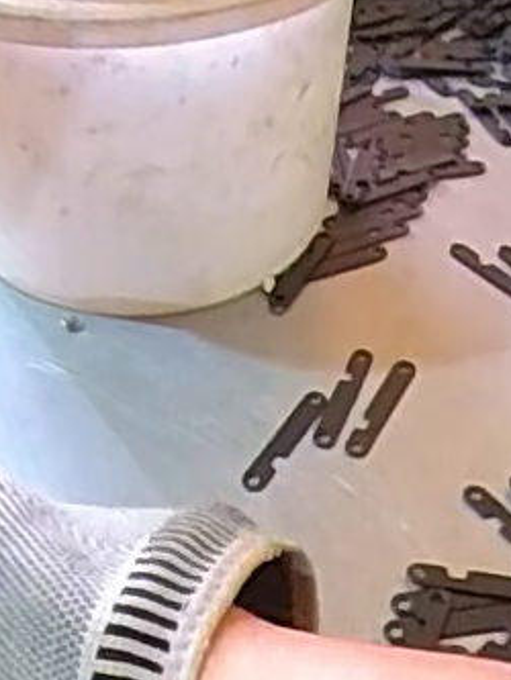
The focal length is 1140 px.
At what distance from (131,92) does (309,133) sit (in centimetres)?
8.6

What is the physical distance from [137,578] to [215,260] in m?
0.21

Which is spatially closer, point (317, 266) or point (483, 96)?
point (317, 266)

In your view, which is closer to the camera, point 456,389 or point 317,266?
point 456,389

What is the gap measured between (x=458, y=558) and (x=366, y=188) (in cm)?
20.5

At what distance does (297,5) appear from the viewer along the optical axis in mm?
380

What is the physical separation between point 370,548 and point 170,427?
0.09 m

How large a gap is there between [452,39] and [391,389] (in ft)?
0.86

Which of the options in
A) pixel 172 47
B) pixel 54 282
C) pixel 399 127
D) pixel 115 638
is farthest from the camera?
pixel 399 127

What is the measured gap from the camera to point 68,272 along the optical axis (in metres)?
0.45

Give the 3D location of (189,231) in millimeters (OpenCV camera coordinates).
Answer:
(-26, -42, 439)

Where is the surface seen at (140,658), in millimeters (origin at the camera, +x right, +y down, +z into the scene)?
(-25, 69, 248)

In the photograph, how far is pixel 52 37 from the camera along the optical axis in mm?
357

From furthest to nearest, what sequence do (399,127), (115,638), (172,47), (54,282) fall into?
(399,127) → (54,282) → (172,47) → (115,638)

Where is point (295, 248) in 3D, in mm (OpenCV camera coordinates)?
(17, -38, 478)

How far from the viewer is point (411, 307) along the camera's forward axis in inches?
18.47

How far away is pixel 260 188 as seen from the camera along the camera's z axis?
441mm

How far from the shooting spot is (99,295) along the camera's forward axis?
45.7cm

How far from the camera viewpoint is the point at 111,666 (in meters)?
0.25

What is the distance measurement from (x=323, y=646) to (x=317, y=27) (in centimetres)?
23.1

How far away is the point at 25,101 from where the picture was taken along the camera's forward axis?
15.43 inches

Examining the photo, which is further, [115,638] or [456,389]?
[456,389]

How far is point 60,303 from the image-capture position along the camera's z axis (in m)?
0.46
